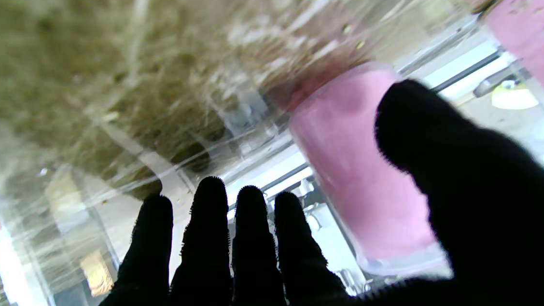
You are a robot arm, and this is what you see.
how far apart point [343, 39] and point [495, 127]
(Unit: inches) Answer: Roughly 13.3 inches
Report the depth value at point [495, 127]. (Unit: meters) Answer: Roughly 0.322 meters
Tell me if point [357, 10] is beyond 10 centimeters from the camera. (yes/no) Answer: No
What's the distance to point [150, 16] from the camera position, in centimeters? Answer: Roughly 4.1 centimeters
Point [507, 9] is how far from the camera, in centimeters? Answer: Roughly 13.4 centimeters
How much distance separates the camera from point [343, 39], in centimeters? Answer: Roughly 8.8 centimeters
